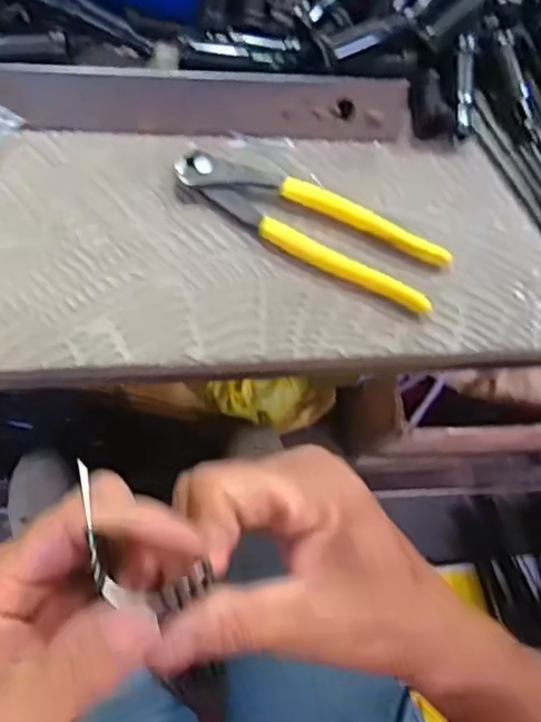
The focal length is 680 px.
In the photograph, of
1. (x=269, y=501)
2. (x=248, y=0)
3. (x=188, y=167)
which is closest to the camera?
(x=269, y=501)

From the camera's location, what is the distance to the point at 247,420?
1163 millimetres

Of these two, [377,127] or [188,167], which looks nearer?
[188,167]

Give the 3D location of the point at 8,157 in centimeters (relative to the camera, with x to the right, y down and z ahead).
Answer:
(-16.4, -12.8, 39.7)

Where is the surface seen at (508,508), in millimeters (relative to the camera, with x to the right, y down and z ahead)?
(384, 247, 1273)

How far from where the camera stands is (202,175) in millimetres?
410

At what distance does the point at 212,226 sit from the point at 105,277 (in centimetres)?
7.3

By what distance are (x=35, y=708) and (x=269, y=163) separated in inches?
13.41

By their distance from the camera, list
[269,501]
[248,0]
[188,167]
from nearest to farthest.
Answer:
[269,501], [188,167], [248,0]

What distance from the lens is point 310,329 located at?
0.402m

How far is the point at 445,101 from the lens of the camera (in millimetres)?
465

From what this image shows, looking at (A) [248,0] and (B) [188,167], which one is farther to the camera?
(A) [248,0]

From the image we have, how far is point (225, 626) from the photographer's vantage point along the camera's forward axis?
0.705 ft

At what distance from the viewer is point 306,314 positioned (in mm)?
405

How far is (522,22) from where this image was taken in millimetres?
507

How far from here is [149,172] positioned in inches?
16.31

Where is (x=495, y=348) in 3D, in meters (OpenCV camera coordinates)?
(0.123, -0.009, 0.427)

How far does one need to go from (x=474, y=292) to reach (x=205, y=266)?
0.163 m

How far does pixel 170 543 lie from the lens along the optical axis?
0.203 meters

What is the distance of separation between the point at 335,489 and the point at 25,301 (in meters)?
0.223

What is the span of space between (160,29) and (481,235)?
24.5 centimetres

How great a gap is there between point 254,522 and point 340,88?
321 millimetres
